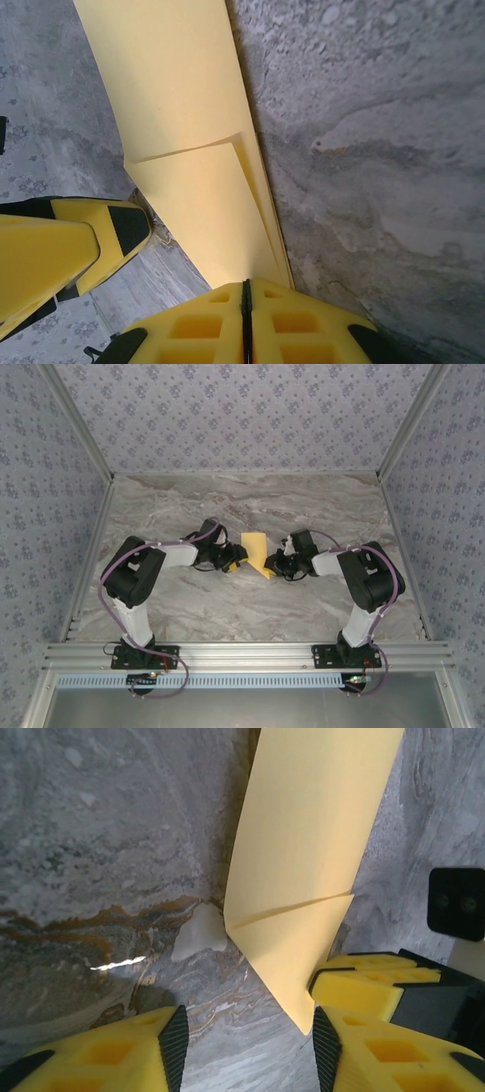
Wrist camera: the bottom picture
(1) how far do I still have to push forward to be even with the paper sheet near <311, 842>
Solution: ~0.043 meters
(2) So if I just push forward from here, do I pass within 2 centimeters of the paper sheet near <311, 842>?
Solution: Nope
